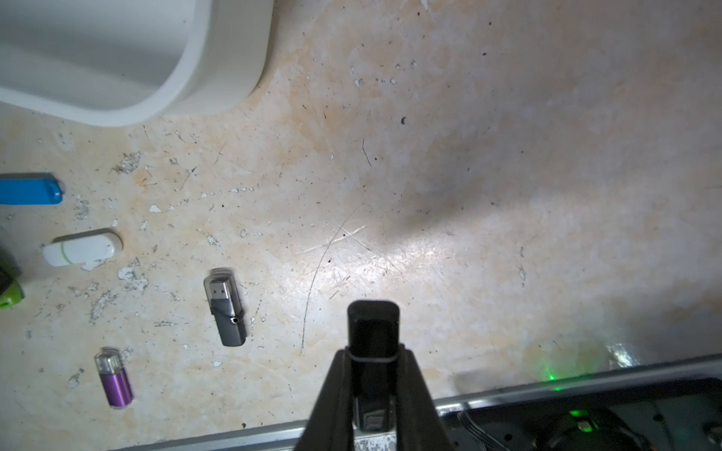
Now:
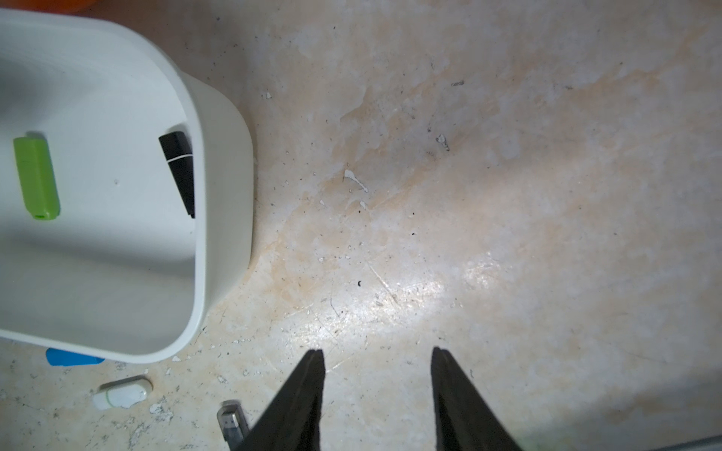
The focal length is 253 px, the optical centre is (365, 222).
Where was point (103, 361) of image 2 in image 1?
[57, 202]
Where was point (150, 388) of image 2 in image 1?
[119, 245]
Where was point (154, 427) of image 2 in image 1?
[123, 297]
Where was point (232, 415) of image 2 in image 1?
[223, 284]
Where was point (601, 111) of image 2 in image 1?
out of view
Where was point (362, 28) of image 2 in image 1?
out of view
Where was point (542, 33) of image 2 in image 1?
out of view
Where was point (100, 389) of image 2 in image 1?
[54, 242]
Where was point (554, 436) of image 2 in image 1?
[599, 334]
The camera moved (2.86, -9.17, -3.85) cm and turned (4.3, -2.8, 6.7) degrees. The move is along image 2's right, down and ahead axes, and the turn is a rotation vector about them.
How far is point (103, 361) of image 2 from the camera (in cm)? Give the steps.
Same point in image 1: (57, 202)
Lens distortion: small, but non-square pixels can throw off triangulation
Estimated depth ≈ 23.3 cm
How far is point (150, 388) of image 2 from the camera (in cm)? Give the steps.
Same point in image 1: (119, 245)
Lens distortion: small, but non-square pixels can throw off triangulation
Estimated depth ≈ 23.3 cm
